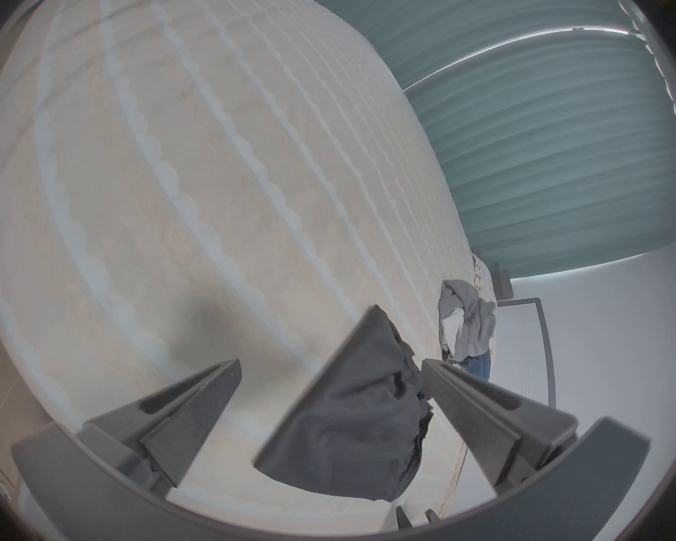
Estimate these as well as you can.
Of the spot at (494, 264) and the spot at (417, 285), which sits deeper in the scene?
The spot at (494, 264)
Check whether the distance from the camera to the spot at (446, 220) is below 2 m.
Yep
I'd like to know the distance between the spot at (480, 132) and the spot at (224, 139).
Roughly 1.568 m
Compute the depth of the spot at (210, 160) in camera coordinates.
Roughly 0.131 m
